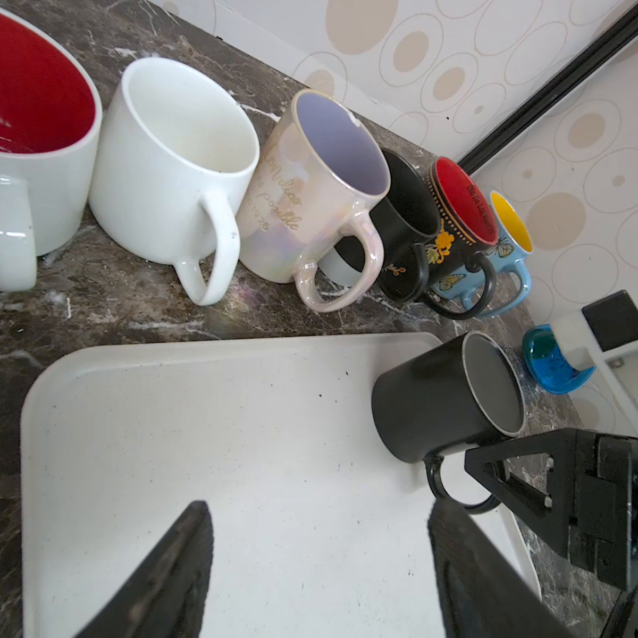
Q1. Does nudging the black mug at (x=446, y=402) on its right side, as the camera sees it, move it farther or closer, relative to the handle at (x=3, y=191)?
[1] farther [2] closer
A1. [2] closer

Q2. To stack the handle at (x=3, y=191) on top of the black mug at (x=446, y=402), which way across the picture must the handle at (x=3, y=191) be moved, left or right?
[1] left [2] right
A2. [2] right

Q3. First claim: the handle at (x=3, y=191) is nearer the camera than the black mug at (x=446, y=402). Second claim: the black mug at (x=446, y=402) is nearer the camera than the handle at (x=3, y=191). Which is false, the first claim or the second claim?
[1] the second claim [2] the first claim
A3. [1] the second claim

